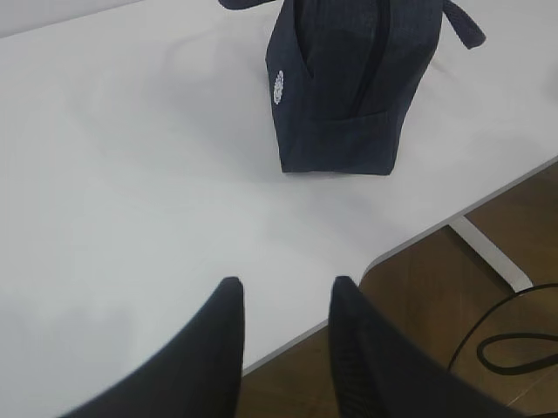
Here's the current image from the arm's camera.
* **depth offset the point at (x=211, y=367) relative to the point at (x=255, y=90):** -477 millimetres
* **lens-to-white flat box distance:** no white flat box visible
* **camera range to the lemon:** no lemon in view
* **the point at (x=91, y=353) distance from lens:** 350 millimetres
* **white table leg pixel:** (x=493, y=256)
